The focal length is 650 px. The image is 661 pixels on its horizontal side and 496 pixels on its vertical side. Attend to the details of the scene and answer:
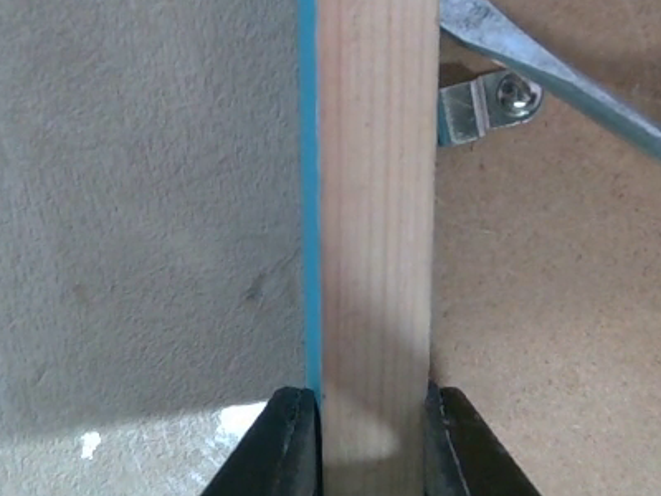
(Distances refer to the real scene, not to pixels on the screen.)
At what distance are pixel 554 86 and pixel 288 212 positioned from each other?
0.136ft

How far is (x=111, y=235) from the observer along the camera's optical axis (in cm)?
9.4

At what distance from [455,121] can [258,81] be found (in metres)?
0.028

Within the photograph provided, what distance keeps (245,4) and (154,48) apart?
0.045 ft

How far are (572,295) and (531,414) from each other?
0.020m

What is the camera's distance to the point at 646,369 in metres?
0.102

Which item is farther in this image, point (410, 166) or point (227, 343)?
point (227, 343)

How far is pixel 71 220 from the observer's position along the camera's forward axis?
93mm

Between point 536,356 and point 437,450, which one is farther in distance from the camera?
point 536,356

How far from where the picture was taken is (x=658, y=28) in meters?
0.084

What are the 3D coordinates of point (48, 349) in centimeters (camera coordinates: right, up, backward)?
(-4.1, -1.5, -9.8)

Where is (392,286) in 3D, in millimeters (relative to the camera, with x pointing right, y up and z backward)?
(8, -5, -78)

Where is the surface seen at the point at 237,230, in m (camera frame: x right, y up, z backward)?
(-0.014, 0.003, -0.096)

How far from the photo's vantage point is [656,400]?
0.343 feet

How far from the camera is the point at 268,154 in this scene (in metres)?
0.093

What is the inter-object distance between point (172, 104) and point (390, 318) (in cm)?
4.2

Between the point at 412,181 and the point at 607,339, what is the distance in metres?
0.047

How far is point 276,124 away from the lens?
0.301 feet

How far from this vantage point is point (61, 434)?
103 millimetres

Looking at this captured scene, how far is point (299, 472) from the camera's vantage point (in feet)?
0.249
